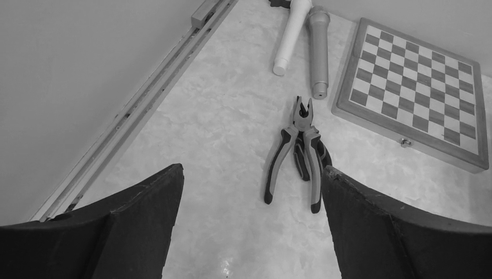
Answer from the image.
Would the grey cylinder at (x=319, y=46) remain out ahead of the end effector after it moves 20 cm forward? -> Yes
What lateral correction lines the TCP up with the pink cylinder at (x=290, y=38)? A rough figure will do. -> Right 8 cm
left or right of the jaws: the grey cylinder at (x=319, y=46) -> Right
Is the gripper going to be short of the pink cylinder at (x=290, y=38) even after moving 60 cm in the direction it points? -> No
